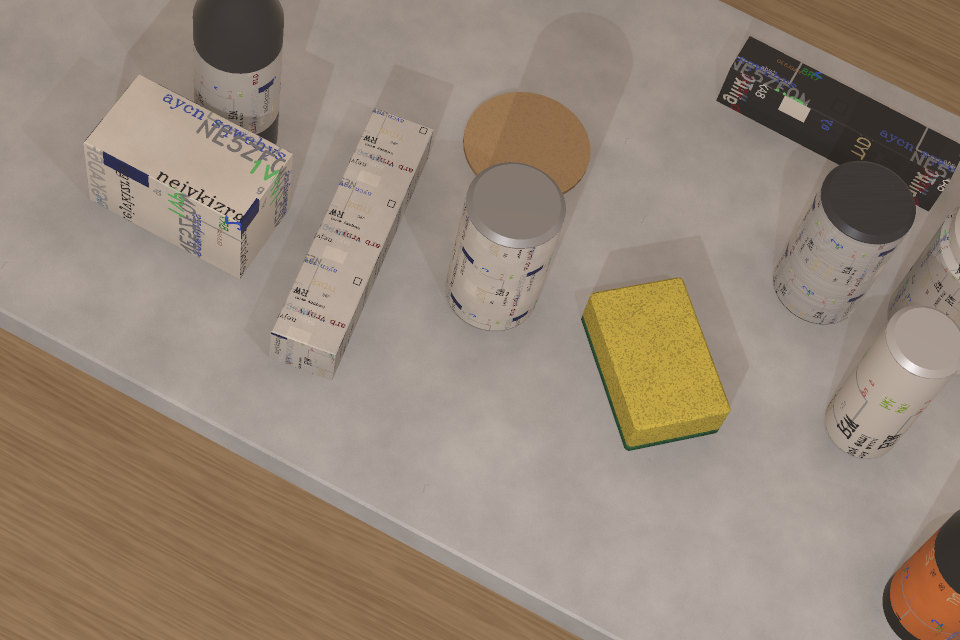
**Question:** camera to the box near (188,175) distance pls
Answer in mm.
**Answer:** The depth is 1142 mm.

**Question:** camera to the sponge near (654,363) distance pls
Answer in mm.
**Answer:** The depth is 1164 mm.

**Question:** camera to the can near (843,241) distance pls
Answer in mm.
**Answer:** The depth is 1144 mm.

